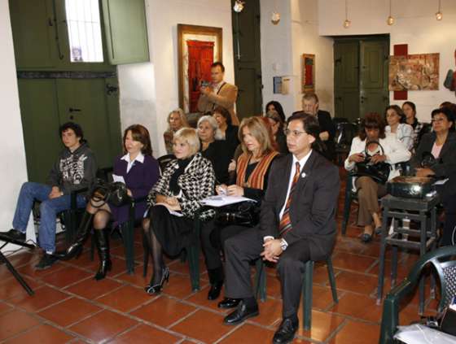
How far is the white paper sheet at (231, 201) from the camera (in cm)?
342.4
